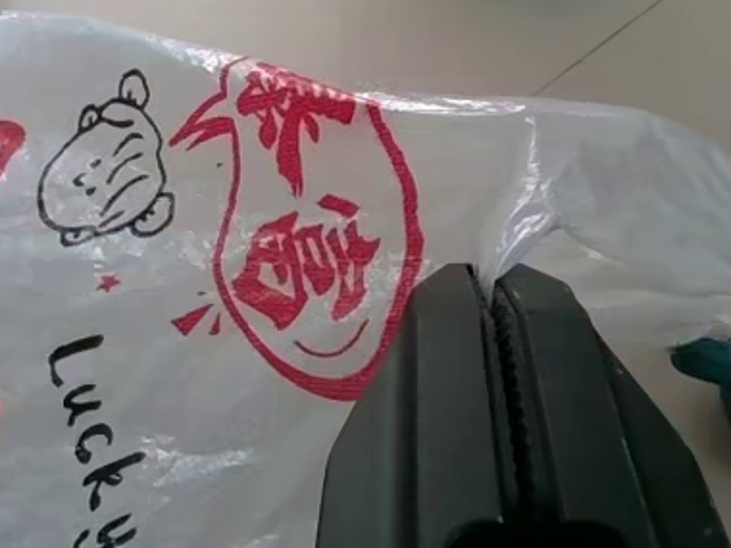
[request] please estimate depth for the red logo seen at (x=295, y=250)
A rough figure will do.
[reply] 14 centimetres
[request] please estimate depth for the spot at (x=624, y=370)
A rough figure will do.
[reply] 7 centimetres
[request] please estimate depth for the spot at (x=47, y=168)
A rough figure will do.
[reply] 16 centimetres
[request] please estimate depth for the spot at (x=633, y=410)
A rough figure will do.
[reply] 7 centimetres
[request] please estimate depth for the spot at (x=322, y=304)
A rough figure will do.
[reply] 13 centimetres
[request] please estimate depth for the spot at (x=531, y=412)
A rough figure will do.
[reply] 7 centimetres
